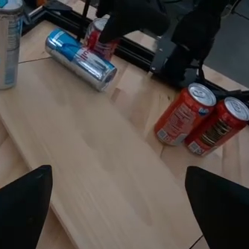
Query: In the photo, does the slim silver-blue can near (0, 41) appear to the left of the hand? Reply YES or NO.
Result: YES
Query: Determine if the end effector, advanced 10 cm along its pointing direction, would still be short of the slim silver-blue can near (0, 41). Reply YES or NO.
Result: YES
